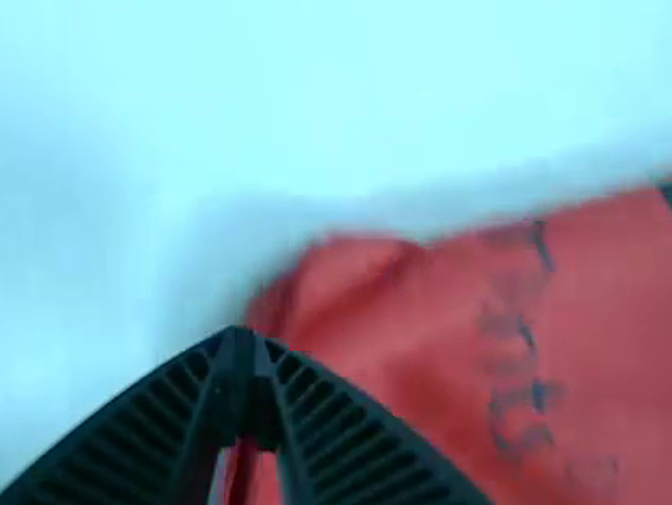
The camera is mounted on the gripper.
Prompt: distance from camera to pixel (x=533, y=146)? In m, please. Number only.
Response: 0.170

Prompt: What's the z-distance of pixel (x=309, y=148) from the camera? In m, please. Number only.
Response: 0.170

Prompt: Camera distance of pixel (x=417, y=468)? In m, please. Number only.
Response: 0.096

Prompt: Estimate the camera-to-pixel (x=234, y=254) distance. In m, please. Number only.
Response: 0.174

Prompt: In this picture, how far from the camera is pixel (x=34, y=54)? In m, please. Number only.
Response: 0.166

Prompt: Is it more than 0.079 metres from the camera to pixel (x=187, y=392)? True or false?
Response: true

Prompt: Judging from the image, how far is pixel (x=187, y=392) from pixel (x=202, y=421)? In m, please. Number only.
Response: 0.008

